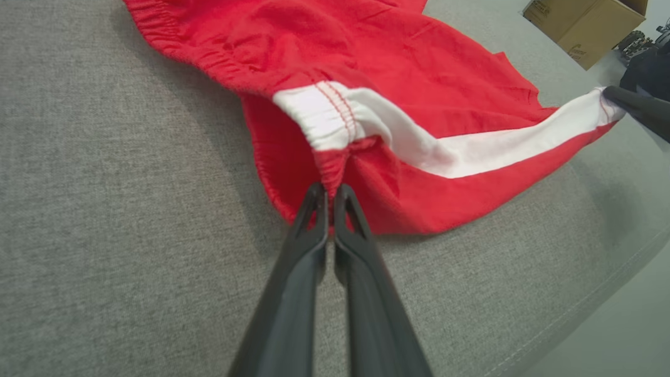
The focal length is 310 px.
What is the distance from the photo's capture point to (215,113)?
0.470ft

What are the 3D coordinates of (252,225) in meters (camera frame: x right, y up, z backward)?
(-0.034, -0.015, -0.126)

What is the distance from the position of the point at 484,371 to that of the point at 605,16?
1.23 metres

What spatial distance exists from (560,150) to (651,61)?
6.332 feet

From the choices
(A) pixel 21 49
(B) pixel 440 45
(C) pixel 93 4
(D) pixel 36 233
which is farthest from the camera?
(B) pixel 440 45

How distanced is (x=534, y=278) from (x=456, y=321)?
0.07 m

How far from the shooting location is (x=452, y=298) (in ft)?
0.49

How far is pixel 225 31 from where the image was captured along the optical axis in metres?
0.17

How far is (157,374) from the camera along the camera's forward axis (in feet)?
0.30

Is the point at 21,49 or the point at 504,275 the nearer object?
the point at 21,49

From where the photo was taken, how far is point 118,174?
0.11m

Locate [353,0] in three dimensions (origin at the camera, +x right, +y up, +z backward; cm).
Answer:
(1.3, 13.2, -20.6)

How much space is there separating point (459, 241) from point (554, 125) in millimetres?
128

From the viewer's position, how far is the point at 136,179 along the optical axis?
0.377ft

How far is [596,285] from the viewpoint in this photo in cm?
20.0

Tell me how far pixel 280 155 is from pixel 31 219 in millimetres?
91

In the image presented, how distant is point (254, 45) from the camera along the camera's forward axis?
162mm

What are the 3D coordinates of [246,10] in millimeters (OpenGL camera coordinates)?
(-55, 110, -178)

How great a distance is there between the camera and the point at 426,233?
15.6 cm

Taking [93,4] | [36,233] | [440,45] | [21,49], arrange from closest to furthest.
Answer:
[36,233] → [21,49] → [93,4] → [440,45]

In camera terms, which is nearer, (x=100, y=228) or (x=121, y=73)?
(x=100, y=228)

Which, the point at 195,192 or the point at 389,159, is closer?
the point at 195,192

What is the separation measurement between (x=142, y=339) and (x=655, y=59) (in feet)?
7.18
